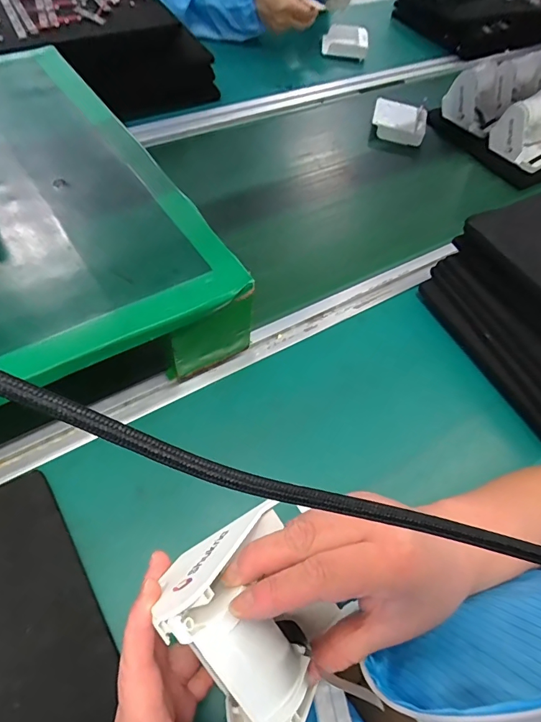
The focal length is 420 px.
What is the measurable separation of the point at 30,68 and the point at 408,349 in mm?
606

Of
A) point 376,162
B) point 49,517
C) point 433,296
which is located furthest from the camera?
point 376,162

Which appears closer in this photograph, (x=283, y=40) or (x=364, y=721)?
(x=364, y=721)

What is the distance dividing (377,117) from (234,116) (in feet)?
0.840

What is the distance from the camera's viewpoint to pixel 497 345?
501 millimetres

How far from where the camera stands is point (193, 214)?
458 mm

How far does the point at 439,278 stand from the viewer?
0.561 meters

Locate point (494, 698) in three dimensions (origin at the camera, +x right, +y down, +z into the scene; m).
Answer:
(0.106, 0.160, 0.179)

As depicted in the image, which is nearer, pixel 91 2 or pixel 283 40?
pixel 91 2

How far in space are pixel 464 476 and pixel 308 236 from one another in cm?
45.8

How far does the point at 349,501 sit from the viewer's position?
113 mm

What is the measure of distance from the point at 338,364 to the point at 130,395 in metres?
0.246

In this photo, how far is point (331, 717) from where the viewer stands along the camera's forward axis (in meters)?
0.196

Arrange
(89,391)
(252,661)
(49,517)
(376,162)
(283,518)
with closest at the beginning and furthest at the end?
(252,661)
(283,518)
(49,517)
(89,391)
(376,162)

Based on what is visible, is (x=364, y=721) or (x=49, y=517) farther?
(x=49, y=517)

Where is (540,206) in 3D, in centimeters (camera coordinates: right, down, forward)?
(33.4, -18.6, 54.2)

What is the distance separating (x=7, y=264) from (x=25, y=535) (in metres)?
0.252

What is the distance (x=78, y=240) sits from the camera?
0.426m

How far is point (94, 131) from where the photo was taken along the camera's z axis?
1.740ft

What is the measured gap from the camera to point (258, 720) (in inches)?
6.95

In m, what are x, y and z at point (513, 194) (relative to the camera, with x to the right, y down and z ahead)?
(0.410, -0.274, 0.742)

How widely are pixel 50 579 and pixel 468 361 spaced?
504 millimetres

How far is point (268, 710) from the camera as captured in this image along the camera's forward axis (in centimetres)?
17.9
